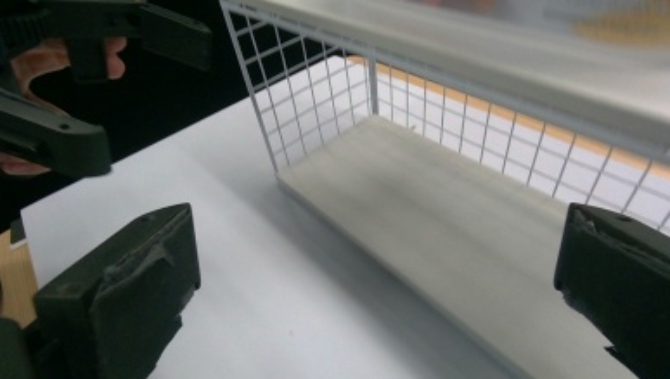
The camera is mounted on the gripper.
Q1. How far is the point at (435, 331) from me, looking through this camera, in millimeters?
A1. Close to 276 mm.

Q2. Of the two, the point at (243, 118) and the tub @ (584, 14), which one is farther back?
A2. It would be the point at (243, 118).

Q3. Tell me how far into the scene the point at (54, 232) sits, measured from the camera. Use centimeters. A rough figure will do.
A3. Roughly 42 cm.

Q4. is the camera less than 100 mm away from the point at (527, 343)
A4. no

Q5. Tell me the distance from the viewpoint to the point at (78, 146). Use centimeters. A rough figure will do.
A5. Close to 13 cm.

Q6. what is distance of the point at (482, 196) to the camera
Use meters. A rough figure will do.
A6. About 0.35 m from the camera.

